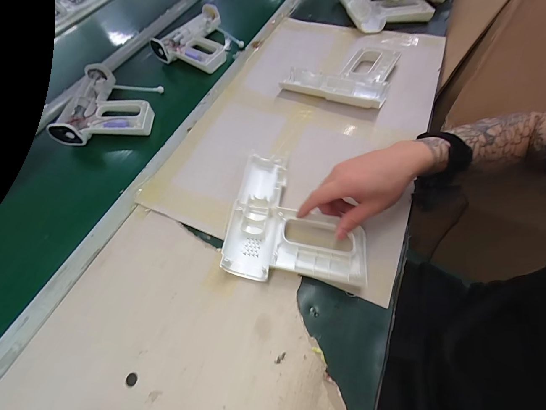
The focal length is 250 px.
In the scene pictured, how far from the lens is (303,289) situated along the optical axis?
0.321 m

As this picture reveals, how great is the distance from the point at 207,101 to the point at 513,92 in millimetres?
547

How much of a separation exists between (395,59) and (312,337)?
1.832 feet

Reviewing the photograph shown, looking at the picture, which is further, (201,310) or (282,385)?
(201,310)

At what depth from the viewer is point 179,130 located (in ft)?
1.642

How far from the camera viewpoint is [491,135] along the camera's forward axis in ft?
1.046

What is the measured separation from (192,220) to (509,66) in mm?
532

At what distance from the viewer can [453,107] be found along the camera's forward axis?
431 millimetres

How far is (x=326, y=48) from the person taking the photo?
0.686 metres

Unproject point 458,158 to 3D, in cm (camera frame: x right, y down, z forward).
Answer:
(23.3, -5.8, 31.1)

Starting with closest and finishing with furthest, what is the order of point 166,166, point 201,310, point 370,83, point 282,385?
point 282,385
point 201,310
point 166,166
point 370,83

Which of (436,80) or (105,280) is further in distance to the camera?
(436,80)

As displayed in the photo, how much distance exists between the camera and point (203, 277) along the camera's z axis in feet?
1.117

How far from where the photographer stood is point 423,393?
0.329 metres

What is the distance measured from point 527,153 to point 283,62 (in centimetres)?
64.6

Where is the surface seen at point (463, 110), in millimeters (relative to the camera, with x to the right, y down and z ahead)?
(330, -164, 429)

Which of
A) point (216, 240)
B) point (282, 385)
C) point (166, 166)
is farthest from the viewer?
point (166, 166)

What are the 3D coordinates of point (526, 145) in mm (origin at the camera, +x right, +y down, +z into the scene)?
(327, -77, 320)

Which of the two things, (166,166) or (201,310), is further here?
(166,166)

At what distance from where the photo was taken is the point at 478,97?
1.340 feet

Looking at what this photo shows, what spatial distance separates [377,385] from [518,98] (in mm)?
479

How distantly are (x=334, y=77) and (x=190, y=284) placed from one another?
1.520ft

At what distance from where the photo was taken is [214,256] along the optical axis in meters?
0.355
